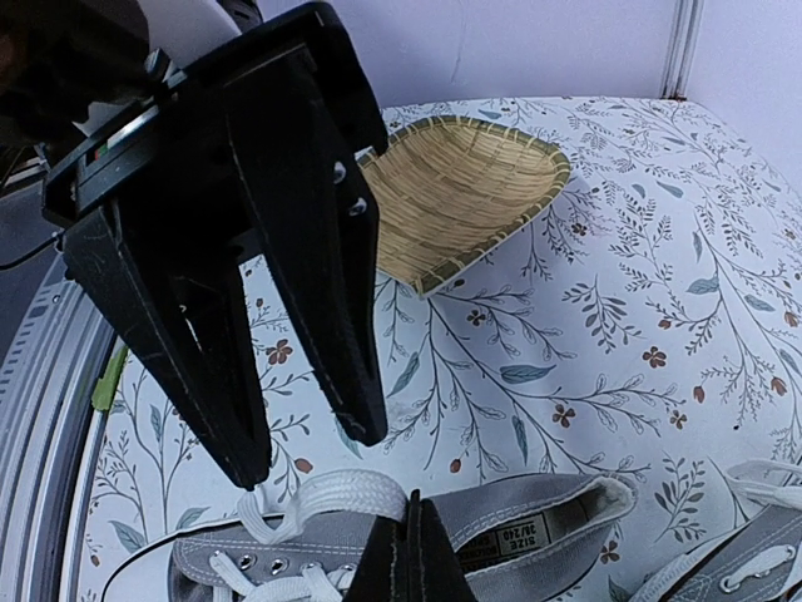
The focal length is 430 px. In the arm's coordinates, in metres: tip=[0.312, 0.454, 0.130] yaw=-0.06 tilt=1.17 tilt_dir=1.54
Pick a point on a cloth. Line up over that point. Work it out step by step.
Cloth: pixel (622, 339)
Where the gripper would land: (425, 565)
Error right in the picture ≈ 0.136 m
Error up in the picture ≈ 0.125 m
Picture right, in the arm's axes = (cos(yaw), sin(yaw)) = (cos(-0.06), sin(-0.06)) = (0.998, -0.060)
Picture up, in the arm's axes = (-sin(yaw), cos(yaw)) = (0.060, 0.998)
Move = error right × picture right + error up × picture up = 0.136 × (0.998, -0.060) + 0.125 × (0.060, 0.998) = (0.143, 0.117) m
Target = tip + move = (0.312, 0.454) + (0.143, 0.117) = (0.455, 0.571) m
Distance to move = √(0.143² + 0.117²) = 0.185 m
Lined up before moving (within 0.02 m)? 0.185 ≥ 0.02, so no
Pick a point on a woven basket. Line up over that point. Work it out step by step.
Woven basket: pixel (458, 182)
Where the gripper would land: (425, 565)
Error right in the picture ≈ 0.042 m
Error up in the picture ≈ 0.299 m
Picture right, in the arm's axes = (cos(yaw), sin(yaw)) = (cos(-0.06), sin(-0.06)) = (0.998, -0.060)
Picture up, in the arm's axes = (-sin(yaw), cos(yaw)) = (0.060, 0.998)
Move = error right × picture right + error up × picture up = 0.042 × (0.998, -0.060) + 0.299 × (0.060, 0.998) = (0.060, 0.296) m
Target = tip + move = (0.312, 0.454) + (0.060, 0.296) = (0.372, 0.750) m
Distance to move = √(0.060² + 0.296²) = 0.302 m
Lined up before moving (within 0.02 m)? 0.302 ≥ 0.02, so no
